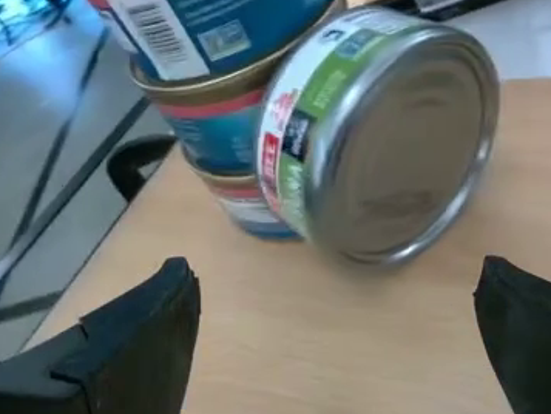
to avoid bumping into the salmon tin @ (209, 107), should the gripper go left or right?

right

With a forward move of 100 mm, do the fingertips end up beyond where they'd be level with the salmon tin @ (209, 107)?

yes

